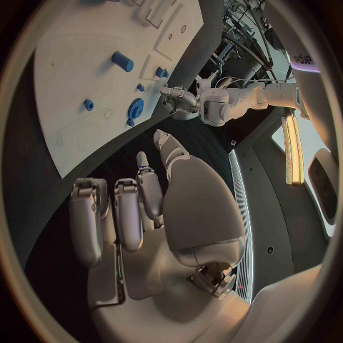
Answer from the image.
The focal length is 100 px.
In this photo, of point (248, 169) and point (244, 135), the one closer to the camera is point (248, 169).
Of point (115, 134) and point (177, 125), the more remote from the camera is point (177, 125).
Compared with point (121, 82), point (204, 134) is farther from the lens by 6.2 feet.
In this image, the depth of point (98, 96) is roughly 0.4 feet.
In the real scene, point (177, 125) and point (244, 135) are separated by 7.4 feet, point to point.
